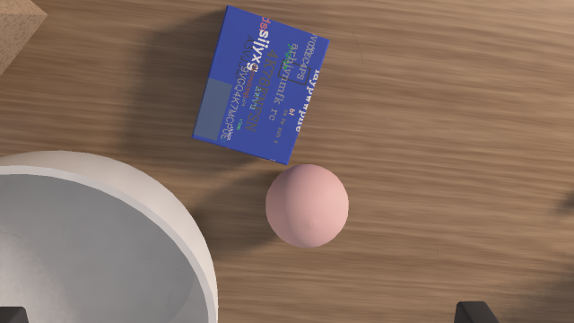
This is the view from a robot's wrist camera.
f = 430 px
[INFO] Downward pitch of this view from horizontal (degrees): 72
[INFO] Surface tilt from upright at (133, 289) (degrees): 90
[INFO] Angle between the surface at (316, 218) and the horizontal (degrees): 9
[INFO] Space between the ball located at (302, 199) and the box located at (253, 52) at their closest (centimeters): 0.5
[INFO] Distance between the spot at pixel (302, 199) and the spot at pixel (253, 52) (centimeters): 7.1
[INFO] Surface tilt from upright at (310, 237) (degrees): 67
